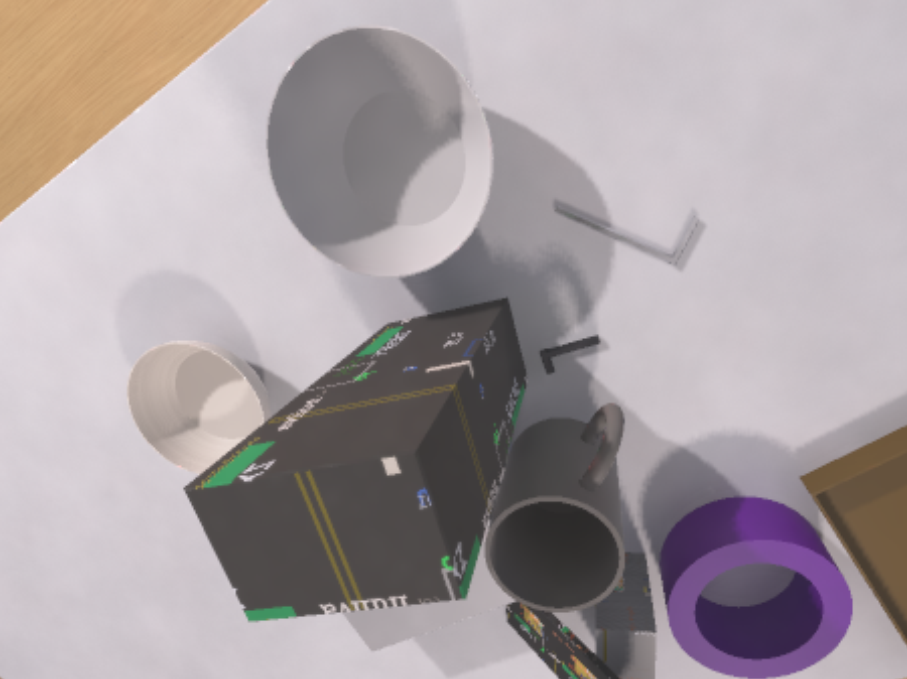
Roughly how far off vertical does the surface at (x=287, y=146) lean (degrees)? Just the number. 17
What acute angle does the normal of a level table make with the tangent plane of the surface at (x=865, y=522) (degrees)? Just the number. 90
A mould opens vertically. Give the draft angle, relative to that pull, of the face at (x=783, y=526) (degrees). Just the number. 0
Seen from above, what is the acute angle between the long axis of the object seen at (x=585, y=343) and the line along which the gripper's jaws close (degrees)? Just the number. 16
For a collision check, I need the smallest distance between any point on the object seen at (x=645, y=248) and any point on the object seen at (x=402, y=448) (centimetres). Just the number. 6
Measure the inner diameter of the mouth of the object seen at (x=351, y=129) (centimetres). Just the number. 11
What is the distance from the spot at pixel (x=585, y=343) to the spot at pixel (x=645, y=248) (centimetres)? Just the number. 7
